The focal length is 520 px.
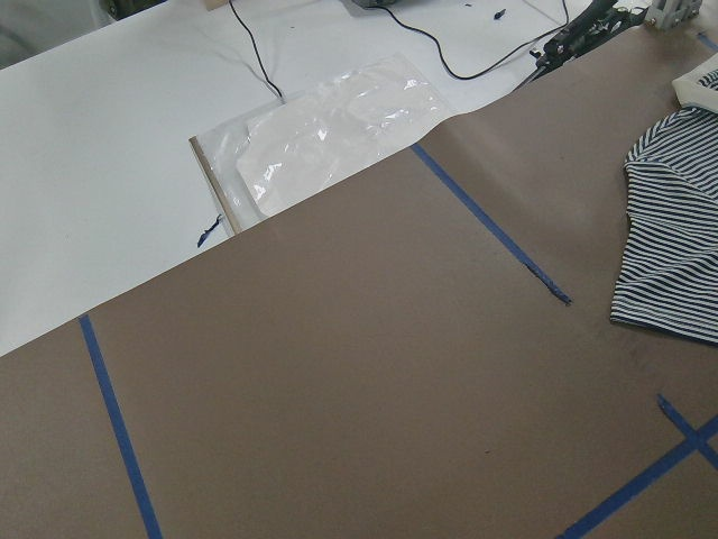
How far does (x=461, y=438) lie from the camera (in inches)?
17.06

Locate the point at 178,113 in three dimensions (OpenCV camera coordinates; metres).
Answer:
(-0.290, -0.255, 0.839)

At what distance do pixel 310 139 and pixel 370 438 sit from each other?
486 millimetres

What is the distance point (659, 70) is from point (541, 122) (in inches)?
6.83

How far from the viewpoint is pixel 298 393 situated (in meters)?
0.468

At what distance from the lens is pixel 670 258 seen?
1.642 ft

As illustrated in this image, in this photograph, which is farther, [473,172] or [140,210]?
[140,210]

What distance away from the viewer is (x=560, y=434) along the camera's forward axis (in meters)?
0.427

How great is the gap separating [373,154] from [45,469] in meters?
0.541

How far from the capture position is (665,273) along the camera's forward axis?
486mm

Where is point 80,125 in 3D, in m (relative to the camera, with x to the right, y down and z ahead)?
(-0.454, -0.240, 0.847)

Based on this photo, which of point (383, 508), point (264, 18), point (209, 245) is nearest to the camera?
point (383, 508)

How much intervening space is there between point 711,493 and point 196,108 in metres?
0.818

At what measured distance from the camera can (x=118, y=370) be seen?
19.58 inches

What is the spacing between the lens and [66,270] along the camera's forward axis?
0.694 m

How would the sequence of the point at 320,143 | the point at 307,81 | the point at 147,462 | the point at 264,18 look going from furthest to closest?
the point at 264,18, the point at 307,81, the point at 320,143, the point at 147,462

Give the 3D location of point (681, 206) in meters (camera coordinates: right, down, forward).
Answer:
(0.325, -0.067, 0.526)

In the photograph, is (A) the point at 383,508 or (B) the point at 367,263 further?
(B) the point at 367,263

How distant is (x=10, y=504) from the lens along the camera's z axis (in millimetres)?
441

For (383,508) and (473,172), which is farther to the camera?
(473,172)

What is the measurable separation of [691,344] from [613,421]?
4.15 inches

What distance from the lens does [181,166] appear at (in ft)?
2.546

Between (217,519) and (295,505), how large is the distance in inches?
2.54
